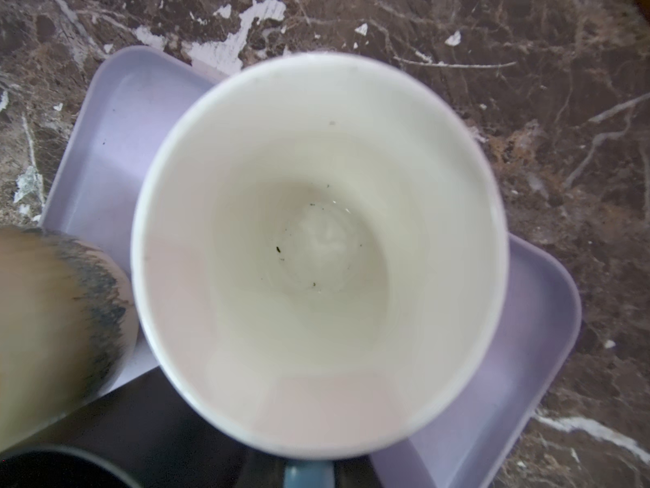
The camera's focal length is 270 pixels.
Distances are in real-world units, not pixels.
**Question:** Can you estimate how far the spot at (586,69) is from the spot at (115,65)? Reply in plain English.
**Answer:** The Euclidean distance from the spot at (115,65) to the spot at (586,69) measures 27.1 cm.

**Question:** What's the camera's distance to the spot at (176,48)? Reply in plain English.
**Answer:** The camera is separated from the spot at (176,48) by 17.1 cm.

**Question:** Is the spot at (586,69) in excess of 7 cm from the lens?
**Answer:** Yes

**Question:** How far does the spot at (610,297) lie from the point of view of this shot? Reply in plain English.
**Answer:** The depth of the spot at (610,297) is 16.3 cm.

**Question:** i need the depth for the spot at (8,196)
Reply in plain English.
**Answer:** The camera is separated from the spot at (8,196) by 18.2 cm.

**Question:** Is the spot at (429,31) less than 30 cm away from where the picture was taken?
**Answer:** Yes

